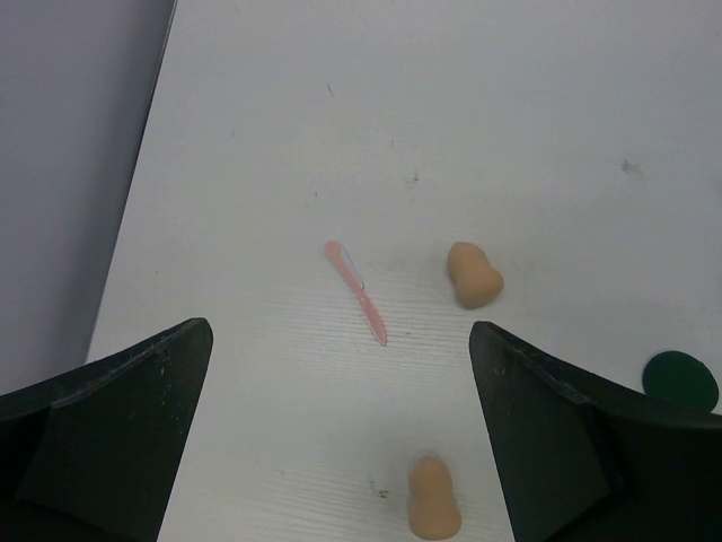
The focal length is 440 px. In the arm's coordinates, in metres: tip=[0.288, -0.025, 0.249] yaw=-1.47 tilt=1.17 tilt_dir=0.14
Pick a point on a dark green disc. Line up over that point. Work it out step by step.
Dark green disc: pixel (678, 378)
Spot straight below the gripper: (374, 375)
Error right in the picture ≈ 0.239 m
Error up in the picture ≈ -0.005 m
Picture right, in the arm's axes = (cos(yaw), sin(yaw)) = (cos(-1.47), sin(-1.47)) = (0.101, -0.995)
Picture up, in the arm's axes = (-sin(yaw), cos(yaw)) = (0.995, 0.101)
Move = error right × picture right + error up × picture up = 0.239 × (0.101, -0.995) + (-0.005) × (0.995, 0.101) = (0.019, -0.238) m
Goal = tip + move = (0.288, -0.025) + (0.019, -0.238) = (0.307, -0.263) m
Distance to move = √(0.019² + (-0.238)²) = 0.239 m
Lined up to begin with (within 0.02 m)? 0.239 ≥ 0.02, so no
